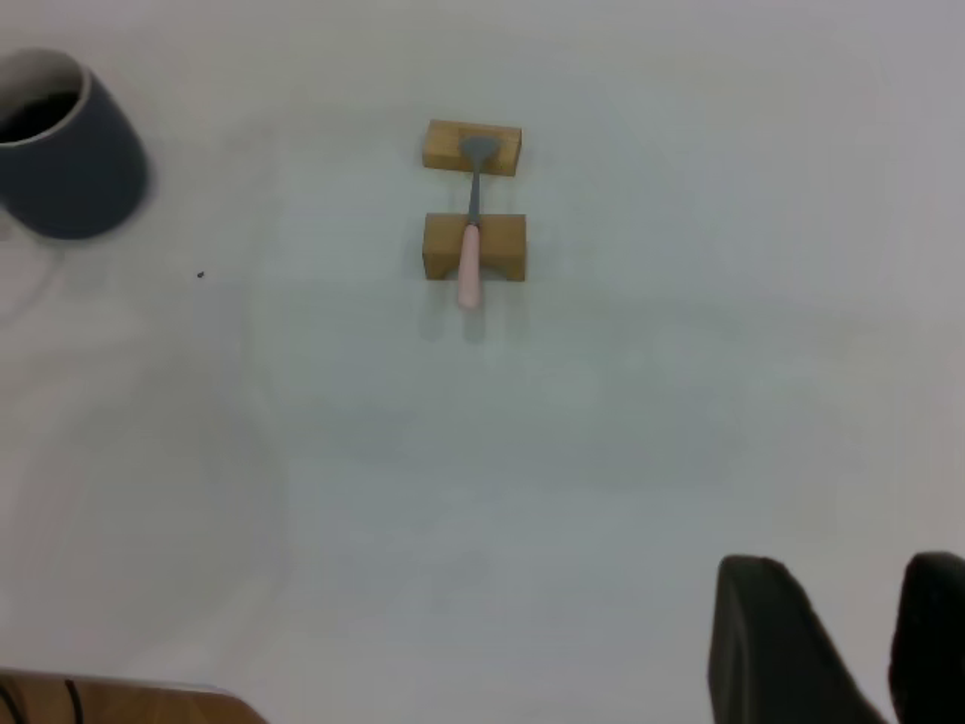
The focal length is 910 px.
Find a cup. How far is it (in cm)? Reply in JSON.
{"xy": [68, 144], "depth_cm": 50.2}
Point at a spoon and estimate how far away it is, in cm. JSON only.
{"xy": [469, 240], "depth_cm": 52.6}
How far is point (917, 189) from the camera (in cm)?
57.0
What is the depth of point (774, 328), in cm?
52.9
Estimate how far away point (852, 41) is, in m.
0.63
